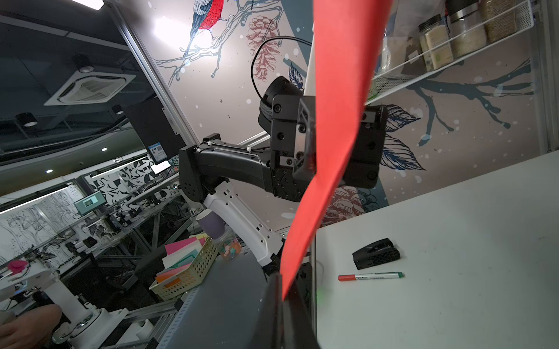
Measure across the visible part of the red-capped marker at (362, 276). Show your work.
Actual size ~ 14.4 cm
Opposite edges: (338, 278), (403, 274)
Apparent size = sqrt((403 - 338)**2 + (278 - 274)**2) = 65 px
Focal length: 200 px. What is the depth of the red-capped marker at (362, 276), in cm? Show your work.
Depth = focal length * actual size / apparent size = 200 * 14.4 / 65 = 44.3 cm
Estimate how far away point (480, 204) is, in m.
0.494
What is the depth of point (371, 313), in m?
0.395
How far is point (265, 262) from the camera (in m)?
0.405
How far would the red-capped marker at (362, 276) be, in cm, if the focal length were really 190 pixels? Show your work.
Depth = focal length * actual size / apparent size = 190 * 14.4 / 65 = 42.1 cm
